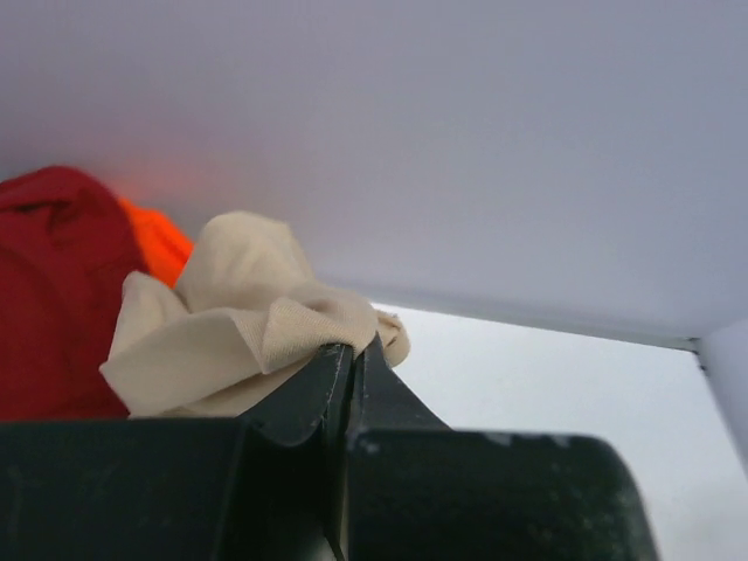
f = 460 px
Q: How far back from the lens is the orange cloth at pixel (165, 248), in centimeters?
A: 43.9 cm
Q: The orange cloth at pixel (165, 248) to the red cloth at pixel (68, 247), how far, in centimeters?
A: 8.6 cm
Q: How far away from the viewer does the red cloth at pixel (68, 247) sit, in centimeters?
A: 36.8 cm
